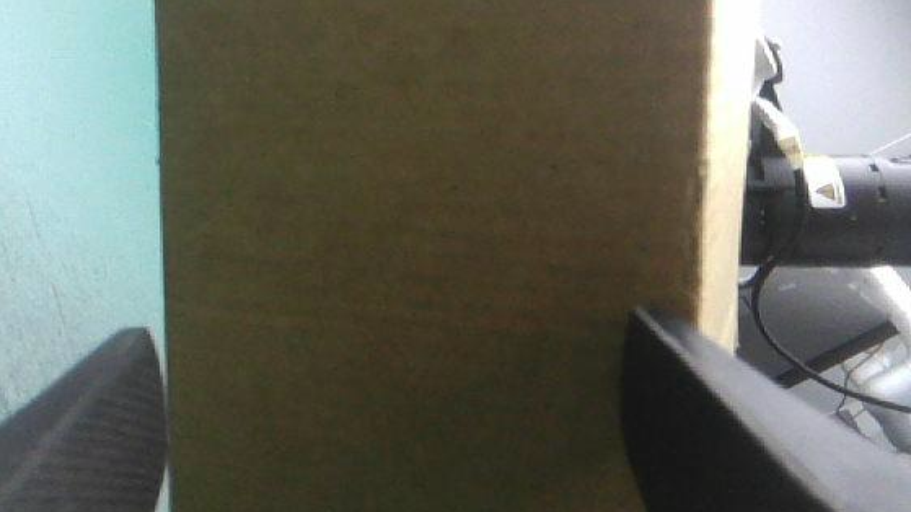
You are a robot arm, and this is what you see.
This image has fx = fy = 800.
the teal-green cover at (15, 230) lateral displacement from the gripper axis (centimetres) = left 21.4
the teal-green cover approach-axis distance ahead of gripper (centimetres) = 33.3
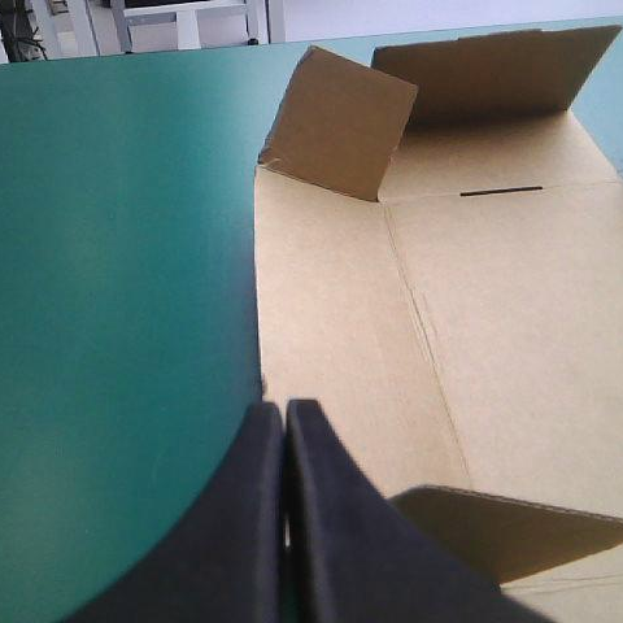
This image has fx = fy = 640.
the box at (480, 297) lateral displacement from the gripper axis (centimetres) = right 12.5
the box approach-axis distance ahead of gripper (centimetres) = 26.1
